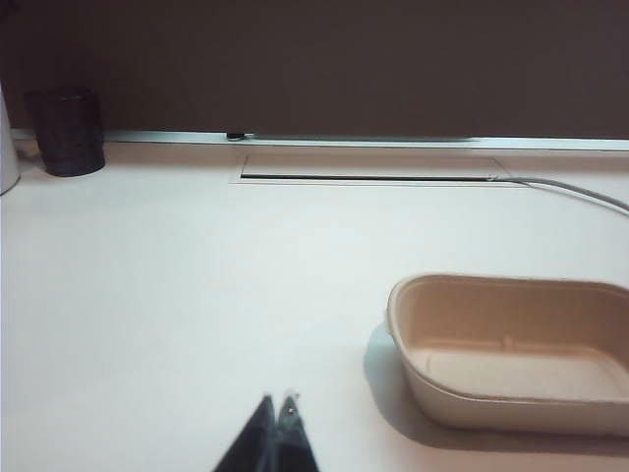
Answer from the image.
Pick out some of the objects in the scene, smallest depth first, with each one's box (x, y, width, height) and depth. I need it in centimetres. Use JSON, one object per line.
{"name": "beige rectangular container", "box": [386, 274, 243, 162], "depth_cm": 32.2}
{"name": "white cylindrical object", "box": [0, 88, 20, 106], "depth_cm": 54.5}
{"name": "black cup", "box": [25, 87, 80, 90], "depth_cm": 57.0}

